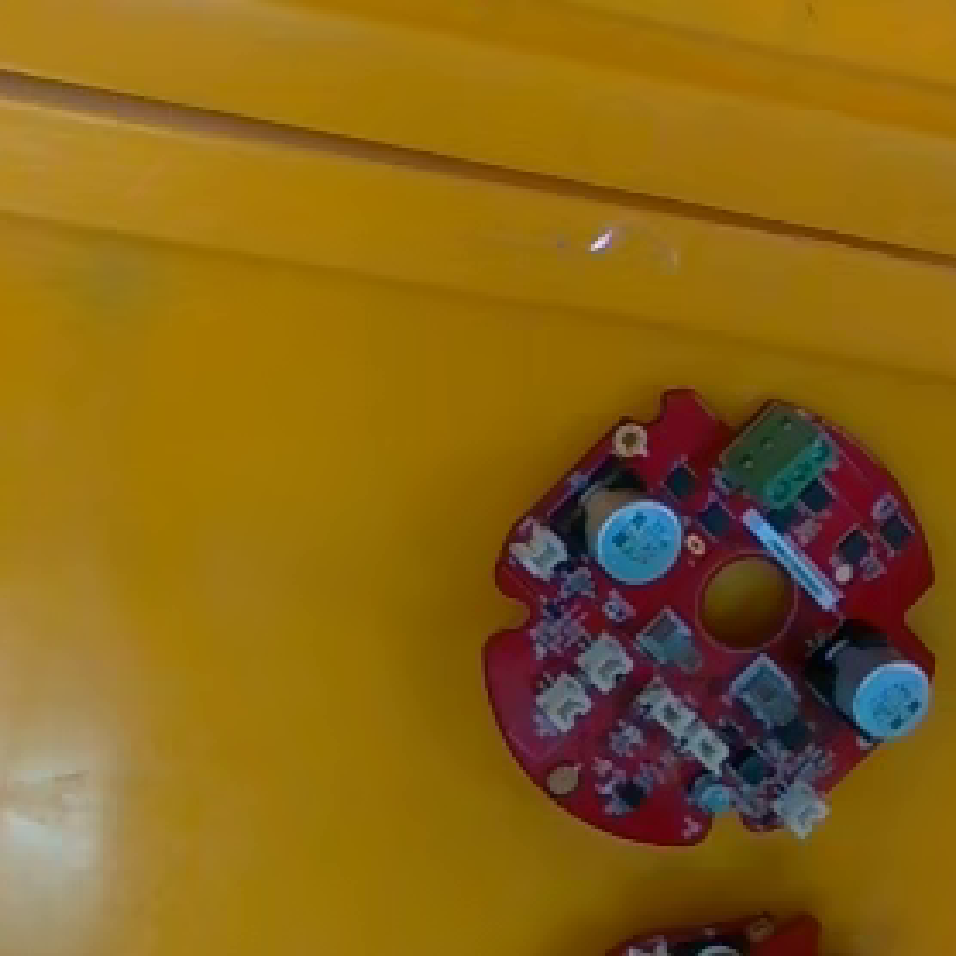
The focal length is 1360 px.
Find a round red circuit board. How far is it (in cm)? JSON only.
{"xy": [613, 682], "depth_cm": 26.0}
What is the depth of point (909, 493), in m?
0.267
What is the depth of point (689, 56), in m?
0.230
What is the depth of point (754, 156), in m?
0.176
